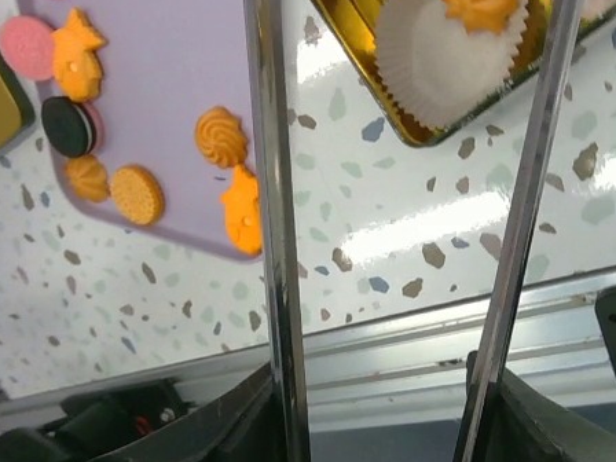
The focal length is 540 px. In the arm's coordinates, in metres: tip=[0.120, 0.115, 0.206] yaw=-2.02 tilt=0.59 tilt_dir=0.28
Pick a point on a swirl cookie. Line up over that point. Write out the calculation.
Swirl cookie: pixel (222, 140)
Spot straight below the gripper: (530, 194)
Error right in the image ~ -0.207 m
Error up in the image ~ 0.019 m
Image right, in the arm's axes = (cos(yaw), sin(yaw)) = (cos(-2.02), sin(-2.02)) = (-0.434, -0.901)
Image up, in the arm's axes = (-sin(yaw), cos(yaw)) = (0.901, -0.434)
Move = error right * image right + error up * image up = -0.207 * (-0.434, -0.901) + 0.019 * (0.901, -0.434) = (0.107, 0.178) m
New position = tip + move = (0.120, 0.115) + (0.107, 0.178) = (0.227, 0.293) m
Distance to move = sqrt(0.107**2 + 0.178**2) = 0.208 m
Lined up to begin with (within 0.02 m)? 0.208 >= 0.02, so no
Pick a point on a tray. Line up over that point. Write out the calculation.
Tray: pixel (169, 17)
Spot straight below the gripper: (530, 194)
Error right in the image ~ -0.245 m
Error up in the image ~ 0.096 m
Image right, in the arm's axes = (cos(yaw), sin(yaw)) = (cos(-2.02), sin(-2.02)) = (-0.434, -0.901)
Image up, in the arm's axes = (-sin(yaw), cos(yaw)) = (0.901, -0.434)
Move = error right * image right + error up * image up = -0.245 * (-0.434, -0.901) + 0.096 * (0.901, -0.434) = (0.193, 0.179) m
New position = tip + move = (0.120, 0.115) + (0.193, 0.179) = (0.313, 0.294) m
Distance to move = sqrt(0.193**2 + 0.179**2) = 0.263 m
Lined up to begin with (within 0.02 m)? 0.263 >= 0.02, so no
